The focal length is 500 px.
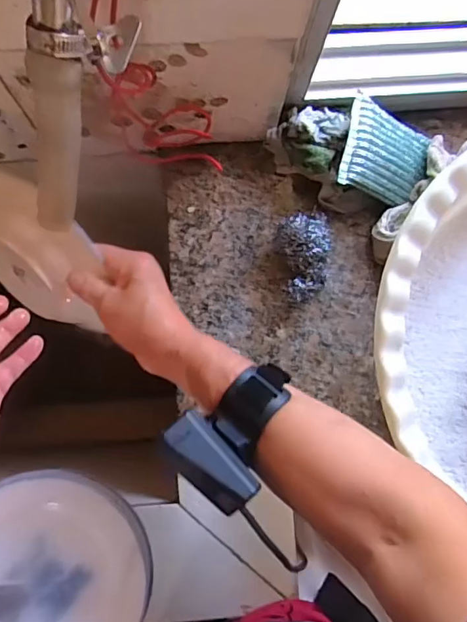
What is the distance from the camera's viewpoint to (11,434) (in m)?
0.952

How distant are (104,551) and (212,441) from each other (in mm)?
188

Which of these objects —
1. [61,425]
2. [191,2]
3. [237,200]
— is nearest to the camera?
[191,2]

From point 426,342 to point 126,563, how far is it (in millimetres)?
318

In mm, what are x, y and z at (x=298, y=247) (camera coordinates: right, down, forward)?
(62, -60, 470)

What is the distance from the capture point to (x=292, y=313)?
0.495m

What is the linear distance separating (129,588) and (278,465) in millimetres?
198

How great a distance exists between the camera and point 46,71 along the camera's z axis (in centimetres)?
23.9

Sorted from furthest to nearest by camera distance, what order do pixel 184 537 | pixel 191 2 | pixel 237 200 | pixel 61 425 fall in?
pixel 61 425
pixel 237 200
pixel 184 537
pixel 191 2

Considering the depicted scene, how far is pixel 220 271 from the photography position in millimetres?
498

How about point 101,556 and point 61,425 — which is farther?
point 61,425

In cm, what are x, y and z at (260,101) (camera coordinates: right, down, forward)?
(2.5, -18.9, 44.8)

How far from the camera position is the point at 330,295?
1.644 feet

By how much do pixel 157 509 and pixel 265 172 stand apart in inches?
13.75

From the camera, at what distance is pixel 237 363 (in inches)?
13.84

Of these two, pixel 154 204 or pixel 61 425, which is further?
pixel 61 425

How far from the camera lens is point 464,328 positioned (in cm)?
43.5

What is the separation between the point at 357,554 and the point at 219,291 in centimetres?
27.0

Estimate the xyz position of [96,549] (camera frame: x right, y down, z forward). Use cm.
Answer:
(-11.8, 20.5, 43.0)

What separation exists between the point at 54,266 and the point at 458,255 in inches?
13.54

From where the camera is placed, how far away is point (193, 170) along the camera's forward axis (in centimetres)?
50.9

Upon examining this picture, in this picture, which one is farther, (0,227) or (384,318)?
(0,227)

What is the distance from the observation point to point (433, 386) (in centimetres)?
42.9
